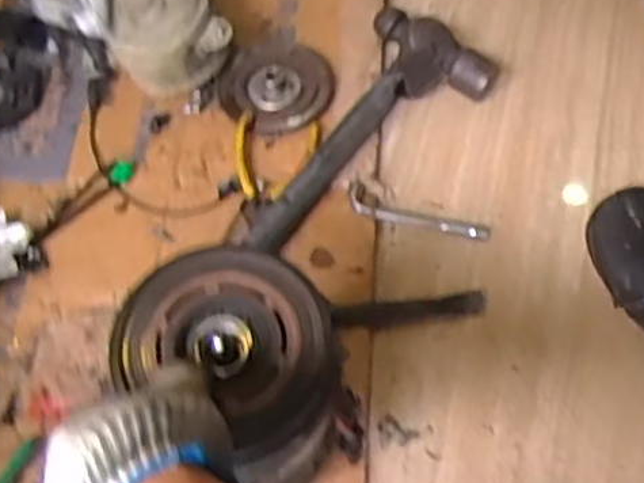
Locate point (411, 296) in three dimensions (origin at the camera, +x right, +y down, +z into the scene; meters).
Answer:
(0.072, 0.044, 0.689)

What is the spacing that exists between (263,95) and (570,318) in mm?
322

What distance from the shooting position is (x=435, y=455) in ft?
2.02

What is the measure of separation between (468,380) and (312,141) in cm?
24.2

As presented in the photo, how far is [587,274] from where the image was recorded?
0.69 metres

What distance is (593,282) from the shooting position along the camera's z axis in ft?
2.26

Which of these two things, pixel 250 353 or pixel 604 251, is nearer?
pixel 250 353

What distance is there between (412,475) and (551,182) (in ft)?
0.94

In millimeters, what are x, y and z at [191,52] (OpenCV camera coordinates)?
(-108, -157, 721)

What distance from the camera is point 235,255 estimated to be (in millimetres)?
474

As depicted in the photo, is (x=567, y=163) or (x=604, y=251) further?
(x=567, y=163)

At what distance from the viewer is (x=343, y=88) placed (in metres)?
0.79

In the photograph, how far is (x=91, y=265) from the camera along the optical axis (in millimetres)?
694

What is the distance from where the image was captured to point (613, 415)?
63.2 centimetres

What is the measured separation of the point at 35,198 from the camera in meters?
0.73

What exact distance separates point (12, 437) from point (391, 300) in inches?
11.69

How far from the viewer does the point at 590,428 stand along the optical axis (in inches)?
24.68

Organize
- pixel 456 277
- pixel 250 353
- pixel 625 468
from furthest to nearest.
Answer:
pixel 456 277 > pixel 625 468 > pixel 250 353

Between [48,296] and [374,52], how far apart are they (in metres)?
0.36

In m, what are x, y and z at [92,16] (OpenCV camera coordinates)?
(-0.079, -0.077, 0.300)

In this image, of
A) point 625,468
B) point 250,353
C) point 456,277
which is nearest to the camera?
point 250,353

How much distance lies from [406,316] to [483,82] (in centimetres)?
23.6
